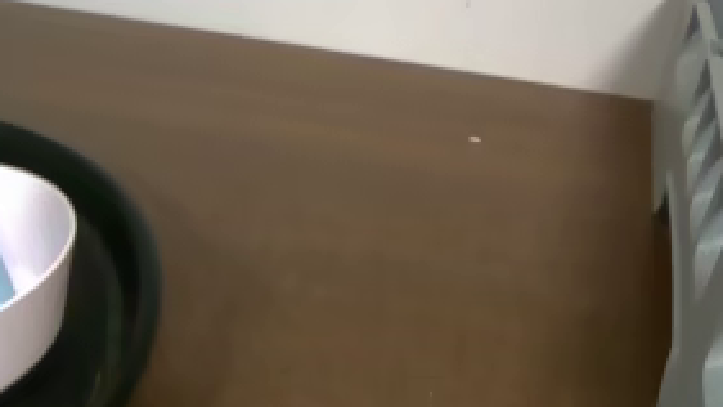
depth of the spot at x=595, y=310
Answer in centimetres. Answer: I'd say 38.7 centimetres.
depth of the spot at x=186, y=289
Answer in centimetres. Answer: I'd say 39.8 centimetres.
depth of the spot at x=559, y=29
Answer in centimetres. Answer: I'd say 58.1 centimetres.
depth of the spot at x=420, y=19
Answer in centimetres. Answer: I'd say 60.6 centimetres.
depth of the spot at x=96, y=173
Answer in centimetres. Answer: I'd say 42.5 centimetres.
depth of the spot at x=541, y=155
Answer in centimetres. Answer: I'd say 51.4 centimetres.
